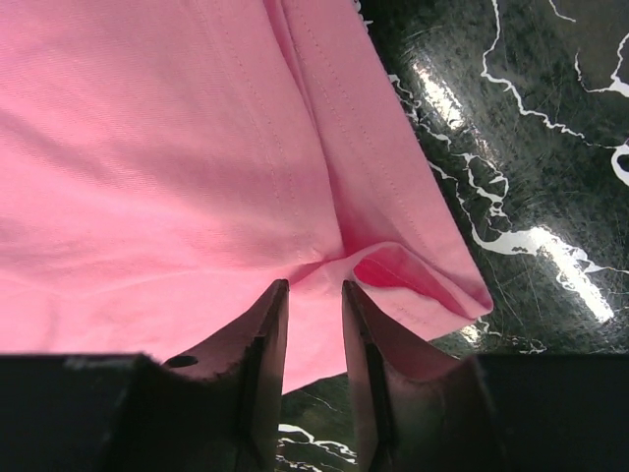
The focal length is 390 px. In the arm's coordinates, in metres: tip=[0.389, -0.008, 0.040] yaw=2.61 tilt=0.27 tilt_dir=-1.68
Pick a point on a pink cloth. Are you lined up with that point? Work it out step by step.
Pink cloth: at (203, 149)
Going straight down, the gripper lands at: (319, 256)
Error right in the picture ≈ -0.044 m
Error up in the picture ≈ 0.046 m
Picture right, in the arm's axes = (cos(yaw), sin(yaw)) = (cos(2.61), sin(2.61)) = (-0.862, 0.507)
Picture up, in the arm's axes = (-sin(yaw), cos(yaw)) = (-0.507, -0.862)
Move = error right × picture right + error up × picture up = -0.044 × (-0.862, 0.507) + 0.046 × (-0.507, -0.862) = (0.015, -0.062) m
Goal = tip + move = (0.389, -0.008) + (0.015, -0.062) = (0.404, -0.070) m
Length of the move = √(0.015² + (-0.062)²) = 0.064 m
Lined up (within 0.02 m)? 0.064 ≥ 0.02, so no
